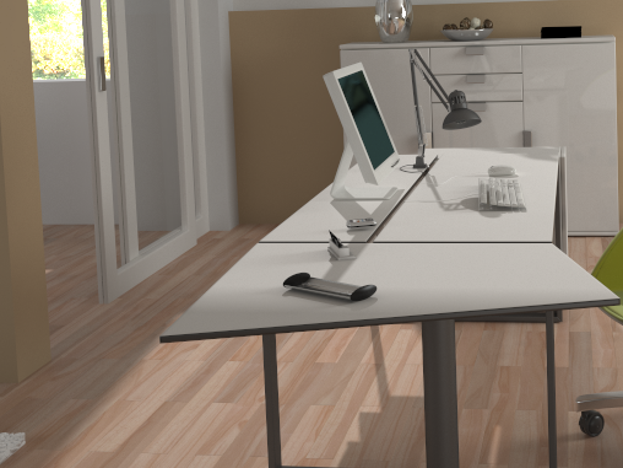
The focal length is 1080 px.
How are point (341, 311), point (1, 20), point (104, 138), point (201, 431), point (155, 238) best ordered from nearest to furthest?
point (341, 311) < point (201, 431) < point (1, 20) < point (104, 138) < point (155, 238)

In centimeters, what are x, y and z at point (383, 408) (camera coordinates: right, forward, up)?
(24, 366, -57)

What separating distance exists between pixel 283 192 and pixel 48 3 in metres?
7.77

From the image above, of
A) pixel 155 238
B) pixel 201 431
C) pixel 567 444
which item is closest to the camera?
pixel 567 444

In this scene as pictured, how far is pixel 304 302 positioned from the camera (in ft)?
7.86

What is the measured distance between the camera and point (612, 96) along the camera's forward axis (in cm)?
569

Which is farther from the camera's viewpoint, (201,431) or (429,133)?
(429,133)

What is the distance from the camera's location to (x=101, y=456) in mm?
3444

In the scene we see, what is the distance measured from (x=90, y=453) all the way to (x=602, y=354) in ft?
6.08

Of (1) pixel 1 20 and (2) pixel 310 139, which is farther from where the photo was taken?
(2) pixel 310 139

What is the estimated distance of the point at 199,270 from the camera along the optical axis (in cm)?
564

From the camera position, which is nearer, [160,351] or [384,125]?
[384,125]

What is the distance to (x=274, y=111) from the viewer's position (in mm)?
6544

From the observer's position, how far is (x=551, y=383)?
292 cm

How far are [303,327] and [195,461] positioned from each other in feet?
4.12

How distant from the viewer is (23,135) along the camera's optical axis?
4.10 metres

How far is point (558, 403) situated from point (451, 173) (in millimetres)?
906

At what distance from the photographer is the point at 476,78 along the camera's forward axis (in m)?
5.81

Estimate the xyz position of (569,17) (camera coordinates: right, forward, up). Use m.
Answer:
(1.48, 6.00, 1.23)

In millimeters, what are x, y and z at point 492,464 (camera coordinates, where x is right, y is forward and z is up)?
(524, 3188, -659)

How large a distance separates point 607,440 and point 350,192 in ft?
3.72

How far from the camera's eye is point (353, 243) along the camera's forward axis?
293 cm

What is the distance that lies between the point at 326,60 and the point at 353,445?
135 inches
